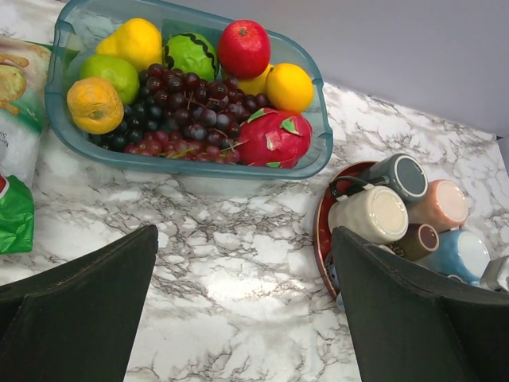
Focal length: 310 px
If the handle near (332, 186) is the target, is a leftward correction in the camera view the wrong move?
Answer:
Yes
Going by the picture, should the chips bag near (24, 60) be shifted right or left to make it less off-centre?
Answer:
Right
In an upside-down mirrored copy of this picture, flipped only top to bottom, which half holds the chips bag near (24, 60): right or left?
Answer:
Left
